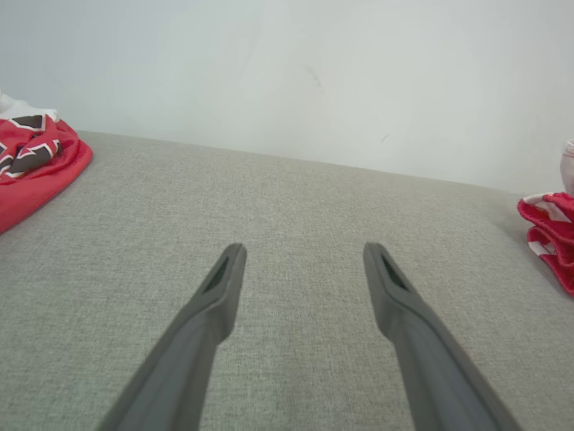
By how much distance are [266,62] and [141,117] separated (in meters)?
0.23

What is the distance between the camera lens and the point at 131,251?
0.643 ft

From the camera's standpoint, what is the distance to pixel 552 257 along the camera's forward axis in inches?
10.27

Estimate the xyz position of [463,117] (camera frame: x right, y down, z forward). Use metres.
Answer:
(0.338, -0.189, 0.552)

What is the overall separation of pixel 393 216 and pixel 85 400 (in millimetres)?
260

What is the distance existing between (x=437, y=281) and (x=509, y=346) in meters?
0.06

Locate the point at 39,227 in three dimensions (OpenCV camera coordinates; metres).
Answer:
(-0.169, 0.008, 0.202)

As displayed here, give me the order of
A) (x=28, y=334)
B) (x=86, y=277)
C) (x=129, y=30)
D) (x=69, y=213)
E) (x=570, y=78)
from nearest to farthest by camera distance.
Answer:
1. (x=28, y=334)
2. (x=86, y=277)
3. (x=69, y=213)
4. (x=129, y=30)
5. (x=570, y=78)

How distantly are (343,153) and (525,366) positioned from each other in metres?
0.45

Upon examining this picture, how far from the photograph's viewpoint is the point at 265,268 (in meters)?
0.20

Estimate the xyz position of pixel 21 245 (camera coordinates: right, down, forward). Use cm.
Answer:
(-16.8, 1.9, 18.6)

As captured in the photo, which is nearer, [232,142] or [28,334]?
[28,334]

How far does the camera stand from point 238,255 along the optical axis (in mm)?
97

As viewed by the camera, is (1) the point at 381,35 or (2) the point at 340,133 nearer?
(1) the point at 381,35

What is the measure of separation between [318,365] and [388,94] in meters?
0.49

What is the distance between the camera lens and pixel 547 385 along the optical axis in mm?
171

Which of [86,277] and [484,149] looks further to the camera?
[484,149]

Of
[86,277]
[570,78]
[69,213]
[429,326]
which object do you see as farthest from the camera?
[570,78]

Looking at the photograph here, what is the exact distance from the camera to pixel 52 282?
0.556ft

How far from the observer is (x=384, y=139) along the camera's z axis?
1.860 ft

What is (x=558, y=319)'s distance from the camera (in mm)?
214

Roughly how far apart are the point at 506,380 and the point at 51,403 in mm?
235

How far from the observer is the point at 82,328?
152 millimetres
